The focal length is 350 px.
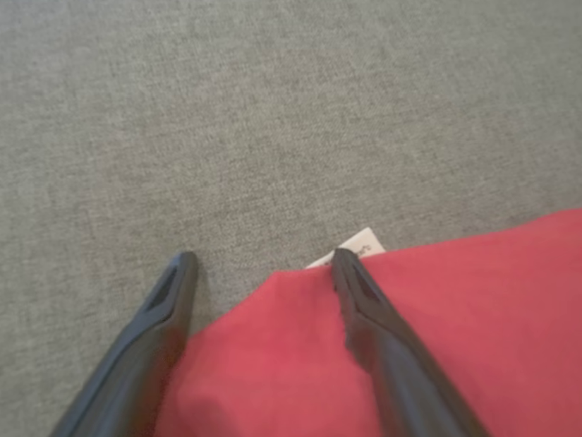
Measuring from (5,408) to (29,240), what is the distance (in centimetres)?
4.3

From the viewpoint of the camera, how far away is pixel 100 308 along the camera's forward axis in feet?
0.28

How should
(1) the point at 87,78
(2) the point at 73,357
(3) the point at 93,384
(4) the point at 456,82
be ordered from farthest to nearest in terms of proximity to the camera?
1. (4) the point at 456,82
2. (1) the point at 87,78
3. (2) the point at 73,357
4. (3) the point at 93,384

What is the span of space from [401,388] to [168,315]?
5.1 centimetres

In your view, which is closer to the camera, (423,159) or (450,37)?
(423,159)

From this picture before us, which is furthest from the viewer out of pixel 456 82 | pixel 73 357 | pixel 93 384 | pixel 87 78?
pixel 456 82

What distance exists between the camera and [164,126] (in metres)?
0.10

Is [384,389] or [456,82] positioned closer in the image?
[384,389]

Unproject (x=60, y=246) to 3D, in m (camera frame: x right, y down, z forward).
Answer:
(-0.063, 0.008, 0.088)

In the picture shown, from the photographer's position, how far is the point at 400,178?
0.12 meters

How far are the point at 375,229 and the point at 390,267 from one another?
0.042ft

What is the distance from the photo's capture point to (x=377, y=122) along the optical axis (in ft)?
0.39

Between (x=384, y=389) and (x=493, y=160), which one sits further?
(x=493, y=160)

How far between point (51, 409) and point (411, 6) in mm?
181

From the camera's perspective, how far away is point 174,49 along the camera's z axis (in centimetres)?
11.4

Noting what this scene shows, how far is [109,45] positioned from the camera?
0.363 ft

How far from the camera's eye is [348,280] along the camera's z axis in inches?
3.57

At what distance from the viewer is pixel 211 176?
10.2cm

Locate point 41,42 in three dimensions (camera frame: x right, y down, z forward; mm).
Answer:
(-82, -58, 107)

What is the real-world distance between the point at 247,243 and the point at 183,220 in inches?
0.77

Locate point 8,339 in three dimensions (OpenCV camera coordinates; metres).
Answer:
(-0.072, 0.031, 0.079)

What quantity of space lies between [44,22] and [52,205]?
68mm

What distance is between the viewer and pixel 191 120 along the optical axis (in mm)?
107
